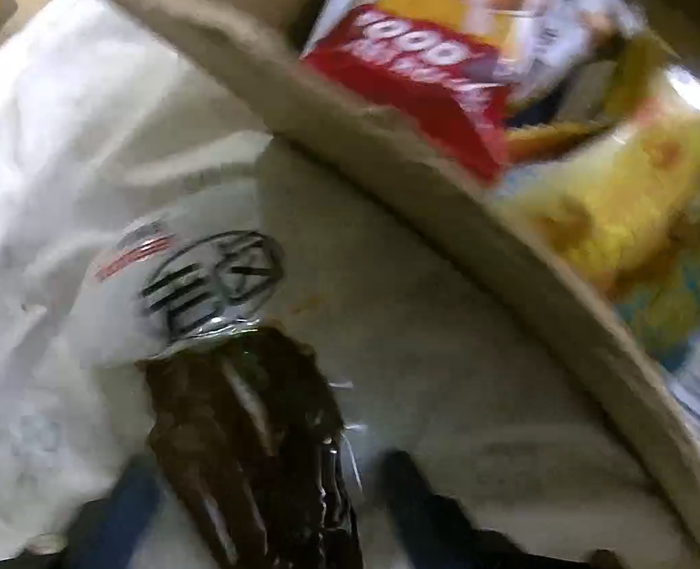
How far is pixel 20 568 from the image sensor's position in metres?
0.04

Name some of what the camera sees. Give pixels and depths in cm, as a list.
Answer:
- dark wrapped bar (259, 480): 8.8 cm

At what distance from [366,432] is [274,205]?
0.07 metres

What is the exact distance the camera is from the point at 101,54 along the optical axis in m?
0.15

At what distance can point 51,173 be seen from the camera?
13.1 centimetres

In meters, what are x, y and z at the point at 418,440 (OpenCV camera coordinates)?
(0.021, 0.044, 0.114)

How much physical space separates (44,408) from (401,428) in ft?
0.38

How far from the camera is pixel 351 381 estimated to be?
0.12 m

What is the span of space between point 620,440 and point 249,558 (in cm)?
12.5

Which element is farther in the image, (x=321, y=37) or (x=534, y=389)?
(x=534, y=389)

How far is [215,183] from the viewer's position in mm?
131

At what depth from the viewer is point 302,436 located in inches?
3.76

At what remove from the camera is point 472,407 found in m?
0.12

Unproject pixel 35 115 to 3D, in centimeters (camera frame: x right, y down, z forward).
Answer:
(-13.7, -8.6, 14.2)

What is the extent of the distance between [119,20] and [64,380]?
18.0 cm

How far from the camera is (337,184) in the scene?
0.433 ft

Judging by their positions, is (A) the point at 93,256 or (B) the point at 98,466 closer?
(B) the point at 98,466
